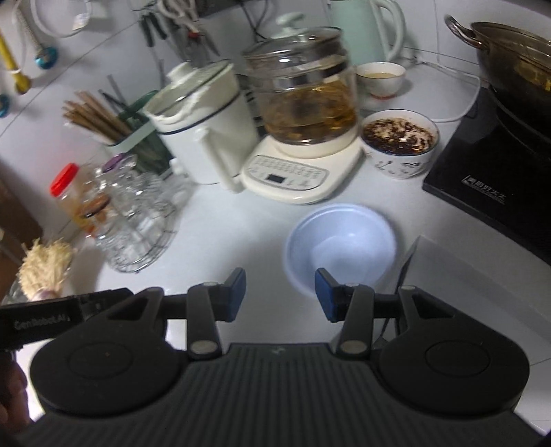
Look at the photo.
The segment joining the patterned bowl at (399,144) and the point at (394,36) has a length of 37.9 centimetres.
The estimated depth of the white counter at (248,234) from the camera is 36.5 centimetres.
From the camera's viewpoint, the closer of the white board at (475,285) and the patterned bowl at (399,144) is the white board.
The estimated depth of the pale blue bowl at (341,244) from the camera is 30.9 centimetres.
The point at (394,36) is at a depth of 49.2 centimetres.
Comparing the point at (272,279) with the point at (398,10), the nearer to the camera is the point at (272,279).
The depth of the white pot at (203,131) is 33.2 centimetres.
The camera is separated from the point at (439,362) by 4.4 centimetres.
